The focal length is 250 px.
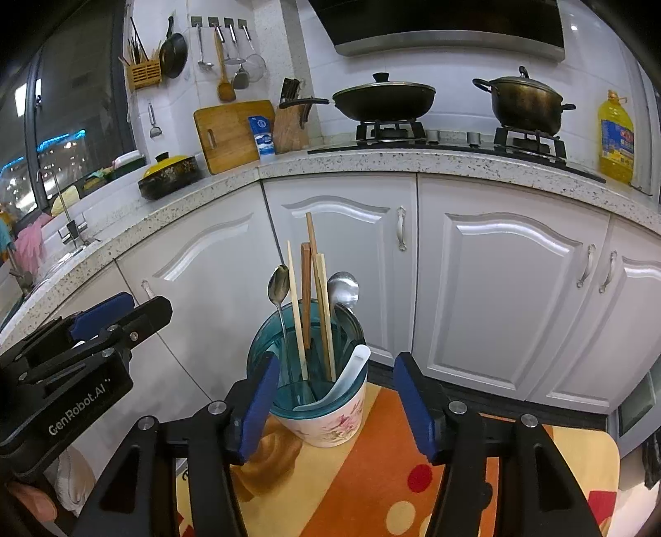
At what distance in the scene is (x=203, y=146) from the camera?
0.717m

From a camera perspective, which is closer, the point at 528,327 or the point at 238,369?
the point at 528,327

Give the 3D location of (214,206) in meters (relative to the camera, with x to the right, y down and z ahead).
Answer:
(-0.299, -0.219, 0.568)

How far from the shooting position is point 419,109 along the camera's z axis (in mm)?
564

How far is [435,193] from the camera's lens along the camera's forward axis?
0.462 m

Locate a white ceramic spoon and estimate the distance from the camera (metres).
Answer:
[351, 371], 0.213 metres

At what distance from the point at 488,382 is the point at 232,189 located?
3.056 ft

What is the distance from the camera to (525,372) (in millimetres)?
567

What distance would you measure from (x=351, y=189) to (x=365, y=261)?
0.195m

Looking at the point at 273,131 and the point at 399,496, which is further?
the point at 273,131

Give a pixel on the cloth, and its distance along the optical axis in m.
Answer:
[388,467], 0.236 m

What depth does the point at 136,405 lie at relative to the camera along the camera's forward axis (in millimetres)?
455

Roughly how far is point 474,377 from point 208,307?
81.7cm

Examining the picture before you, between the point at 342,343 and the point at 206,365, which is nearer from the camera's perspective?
the point at 342,343

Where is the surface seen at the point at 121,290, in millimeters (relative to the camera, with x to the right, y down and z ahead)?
(-451, -6, 406)

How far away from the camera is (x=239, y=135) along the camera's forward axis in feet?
2.664

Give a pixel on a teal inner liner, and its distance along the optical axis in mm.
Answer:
[295,392], 277 mm

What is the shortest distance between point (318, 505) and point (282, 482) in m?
0.053

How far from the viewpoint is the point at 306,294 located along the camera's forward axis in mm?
262

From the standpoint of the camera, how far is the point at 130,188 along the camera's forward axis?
0.720 m
